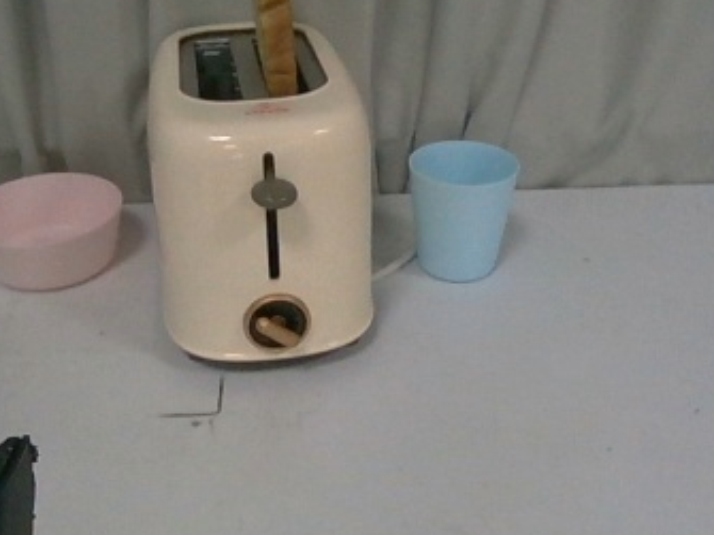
For the pink bowl seen at <18, 214> to get to the toaster seen at <261, 177>, it must be dragged across the image to the right.
Against the pink bowl seen at <18, 214>, in depth from the camera, the toaster seen at <261, 177> is closer.
